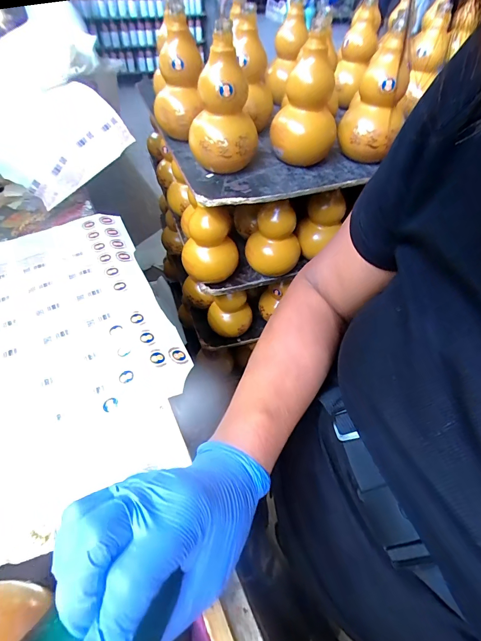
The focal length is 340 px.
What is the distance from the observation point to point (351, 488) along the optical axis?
275 mm

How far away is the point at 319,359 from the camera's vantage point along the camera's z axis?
1.036ft

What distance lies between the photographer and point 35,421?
351mm

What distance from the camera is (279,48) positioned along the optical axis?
2.181 ft

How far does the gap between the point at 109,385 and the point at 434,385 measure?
0.316m

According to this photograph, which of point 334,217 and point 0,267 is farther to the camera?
point 334,217

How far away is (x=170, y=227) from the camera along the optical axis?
92.2 centimetres

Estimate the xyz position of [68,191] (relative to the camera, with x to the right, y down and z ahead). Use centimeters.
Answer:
(-29.5, -22.1, 57.9)

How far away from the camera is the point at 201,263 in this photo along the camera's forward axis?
0.599 m

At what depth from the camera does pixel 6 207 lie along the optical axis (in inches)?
24.18

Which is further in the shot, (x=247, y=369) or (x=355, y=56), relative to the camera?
(x=355, y=56)

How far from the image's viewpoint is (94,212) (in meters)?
0.591

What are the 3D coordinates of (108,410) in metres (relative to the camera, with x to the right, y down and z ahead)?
(-0.140, 0.095, 0.356)

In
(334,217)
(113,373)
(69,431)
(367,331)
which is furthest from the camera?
(334,217)

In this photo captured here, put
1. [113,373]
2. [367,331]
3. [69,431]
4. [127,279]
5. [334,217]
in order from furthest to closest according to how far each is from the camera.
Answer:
[334,217], [127,279], [113,373], [69,431], [367,331]

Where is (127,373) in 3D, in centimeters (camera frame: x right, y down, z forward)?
(-12.6, 5.9, 37.9)

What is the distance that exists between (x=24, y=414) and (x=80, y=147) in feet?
1.422

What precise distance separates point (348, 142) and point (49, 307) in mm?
508

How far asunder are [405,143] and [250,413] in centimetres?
22.0

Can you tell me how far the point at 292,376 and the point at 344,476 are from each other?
92 mm

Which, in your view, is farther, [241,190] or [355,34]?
[355,34]

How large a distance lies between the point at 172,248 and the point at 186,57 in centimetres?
48.2

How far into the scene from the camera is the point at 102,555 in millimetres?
145
